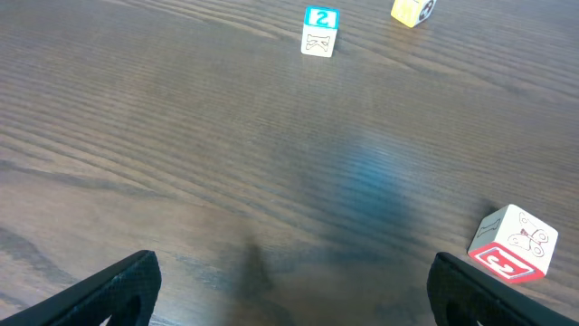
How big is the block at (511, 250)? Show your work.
Real size: about 4.2 cm
Opposite edges: (497, 274), (532, 215)
Apparent size = sqrt((532 - 497)^2 + (274 - 215)^2) = 69 px
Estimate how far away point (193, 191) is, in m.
0.200
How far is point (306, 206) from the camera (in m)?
0.200
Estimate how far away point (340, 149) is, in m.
0.224
